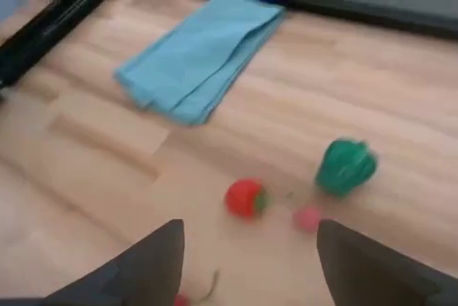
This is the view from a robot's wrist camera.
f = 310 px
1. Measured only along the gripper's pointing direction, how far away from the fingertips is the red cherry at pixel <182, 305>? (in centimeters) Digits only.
12.7
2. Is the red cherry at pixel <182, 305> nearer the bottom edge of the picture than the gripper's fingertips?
yes
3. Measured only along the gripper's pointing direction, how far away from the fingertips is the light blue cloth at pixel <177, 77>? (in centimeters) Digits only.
33.9
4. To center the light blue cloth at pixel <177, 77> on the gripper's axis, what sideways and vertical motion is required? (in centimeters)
7.6 left; 3.1 up
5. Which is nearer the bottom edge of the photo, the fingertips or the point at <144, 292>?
the point at <144, 292>
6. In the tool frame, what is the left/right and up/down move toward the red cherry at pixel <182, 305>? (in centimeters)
5.1 left; 15.4 down
